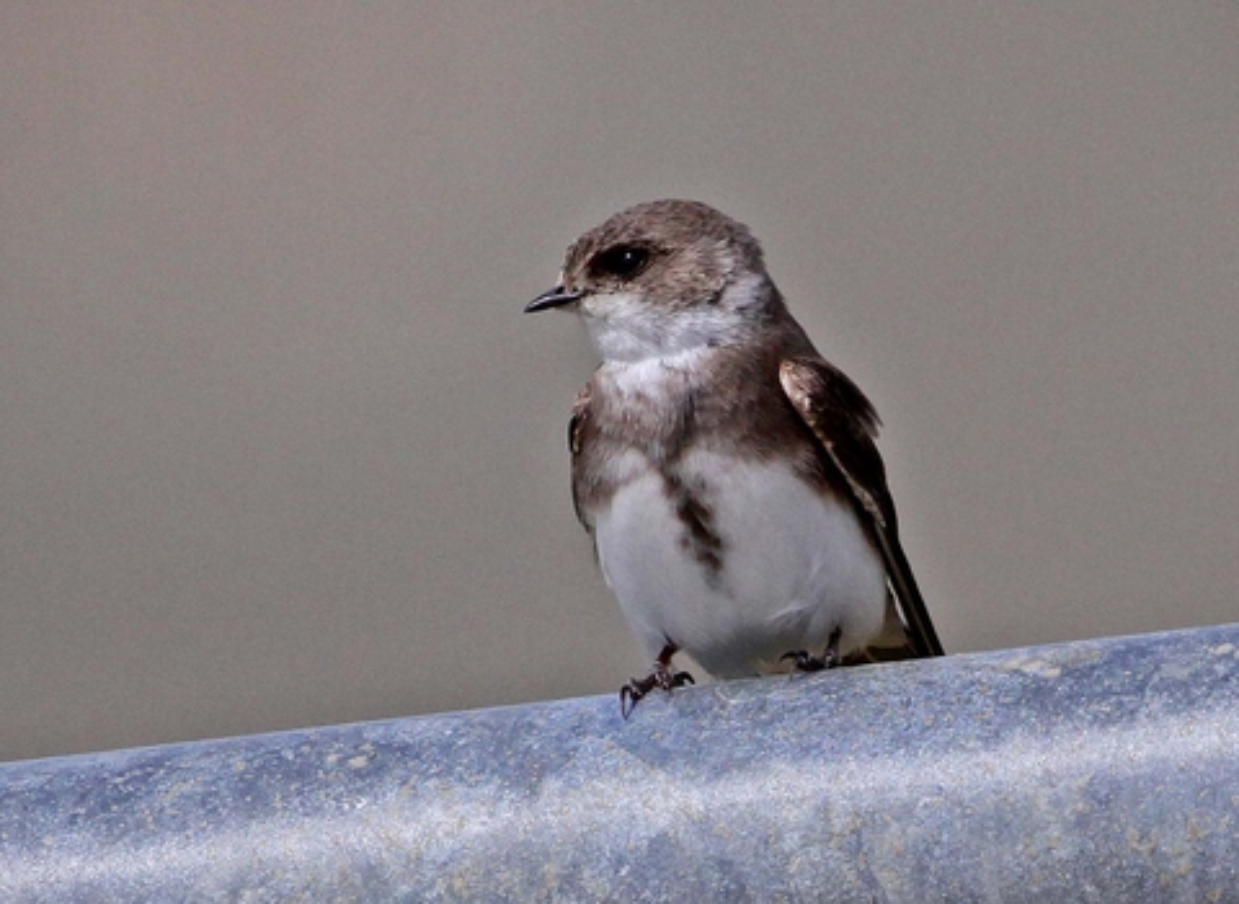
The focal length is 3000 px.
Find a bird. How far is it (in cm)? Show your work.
Pixel: (726, 463)
Edge pixels: (623, 210), (814, 670)
Size in pixels = sqrt((814 - 623)^2 + (670 - 210)^2) = 498 px
True size: about 9.3 cm
Distance from the camera = focal length * true size / size in pixels = 3000 * 9.3 / 498 = 56.0 cm
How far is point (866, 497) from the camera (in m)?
0.560
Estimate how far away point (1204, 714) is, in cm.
35.6
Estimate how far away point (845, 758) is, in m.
0.366
